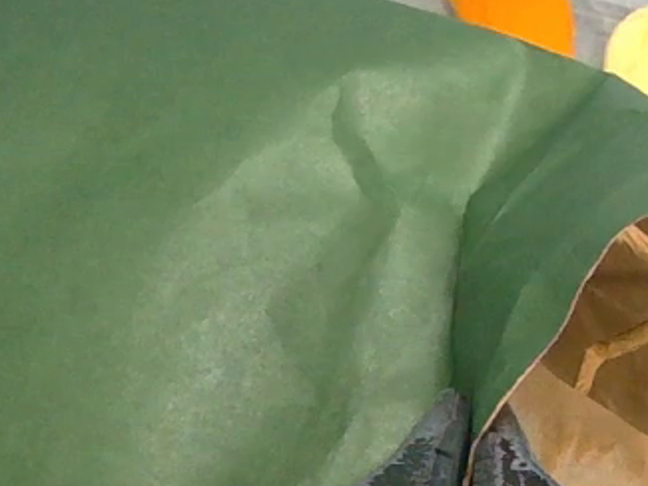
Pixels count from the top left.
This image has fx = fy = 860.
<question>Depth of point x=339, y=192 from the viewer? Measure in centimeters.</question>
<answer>Roughly 21.7 cm.</answer>
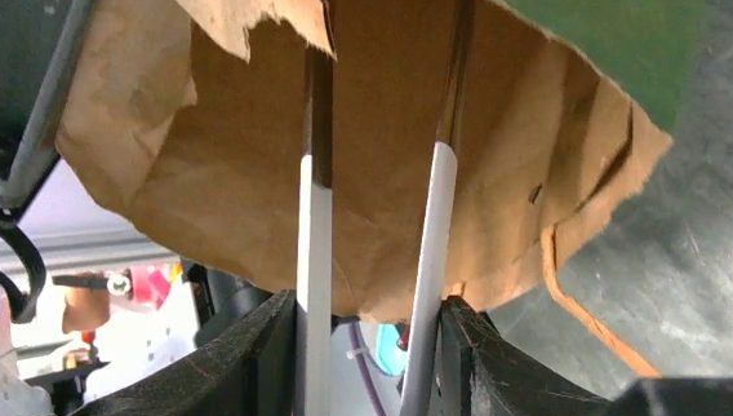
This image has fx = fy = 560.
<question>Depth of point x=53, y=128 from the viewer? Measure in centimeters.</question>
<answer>Roughly 16.4 cm.</answer>
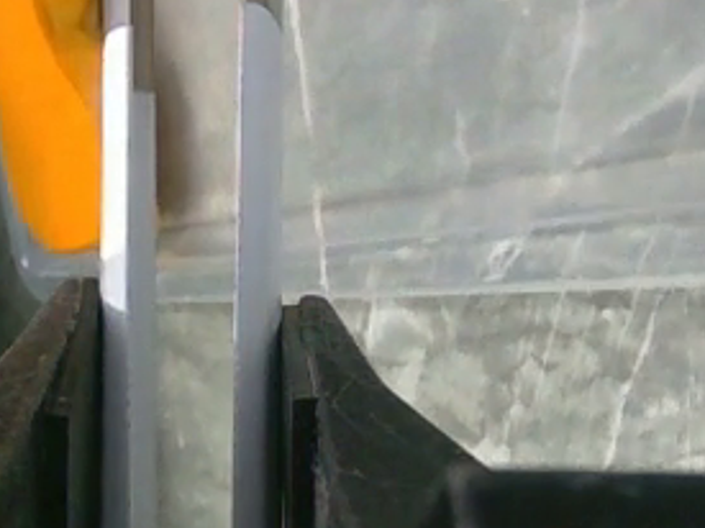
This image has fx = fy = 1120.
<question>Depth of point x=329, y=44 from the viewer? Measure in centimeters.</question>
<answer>Roughly 25.9 cm.</answer>
